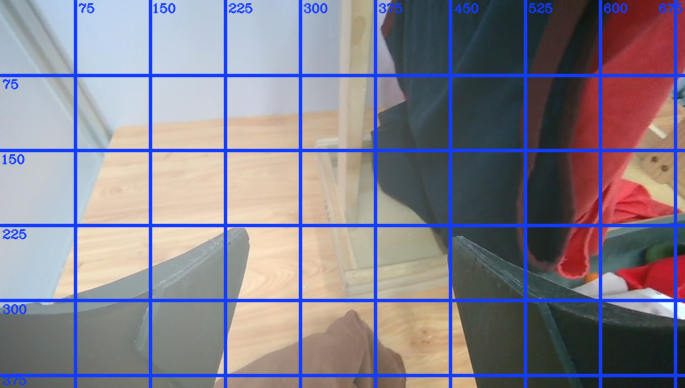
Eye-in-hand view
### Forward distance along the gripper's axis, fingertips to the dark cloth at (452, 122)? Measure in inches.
7.0 inches

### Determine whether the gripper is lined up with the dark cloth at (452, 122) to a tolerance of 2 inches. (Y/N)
N

